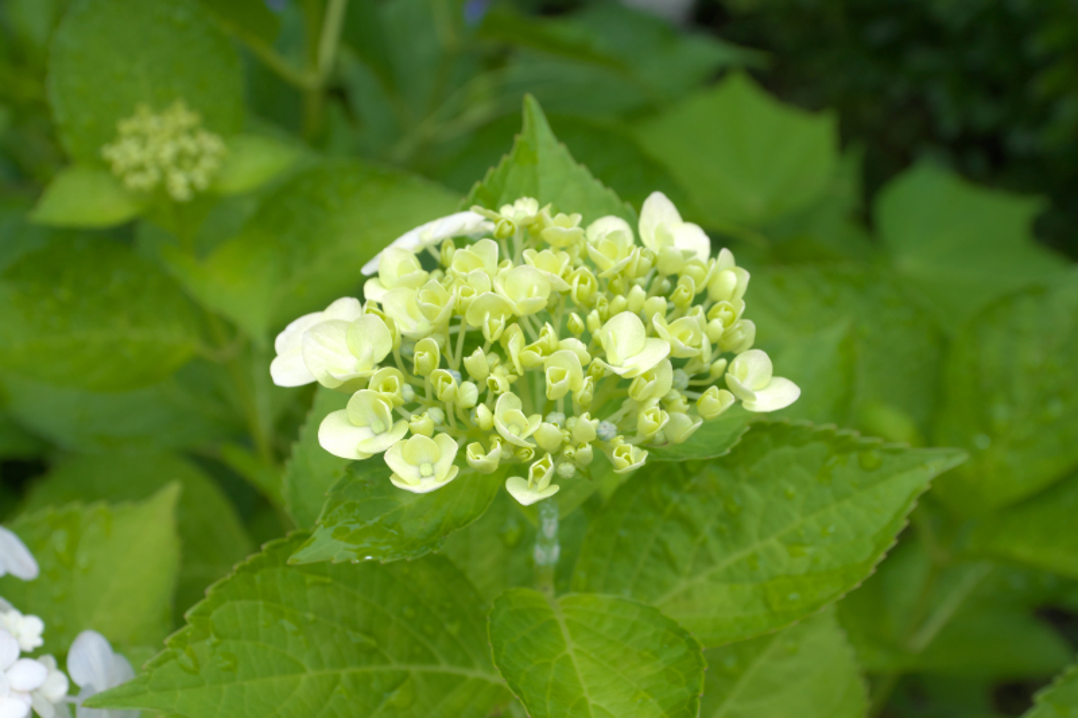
**Question:** What's the physical length of the pale green floret cluster near (534, 346)?
a: 0.176 meters
b: 0.326 meters
c: 0.095 meters
**Answer:** c: 0.095 meters

**Question:** Give me the width of the flower stem near (546, 547), please.
**Answer:** 0.006 meters.

**Question:** how far away is the flower stem near (546, 547) from the camera in this shot
a: 0.863 meters
b: 0.160 meters
c: 0.492 meters
d: 0.280 meters
**Answer:** d: 0.280 meters

